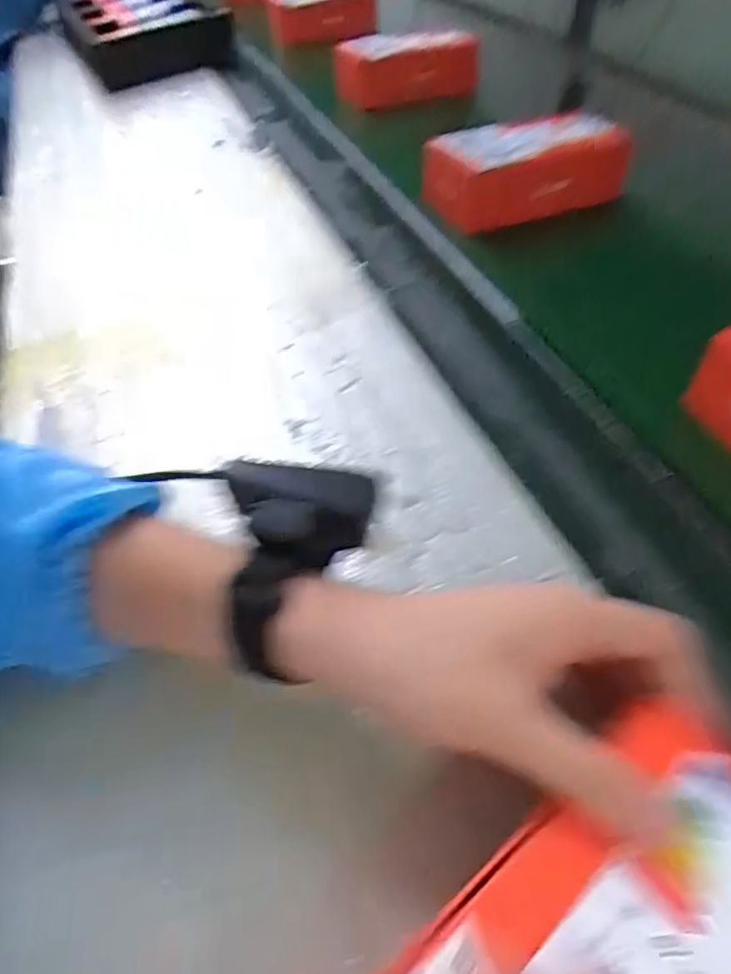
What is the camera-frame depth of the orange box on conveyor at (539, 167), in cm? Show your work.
Edge pixels: (421, 193), (631, 148)
Actual span across the view ≈ 20.8 cm
Apparent span = √((631 − 421)² + (193 − 148)²) = 215 px
Focal length ≈ 600 px
Distance = focal length × actual span / apparent span = 600 × 20.8 / 215 = 58.0 cm
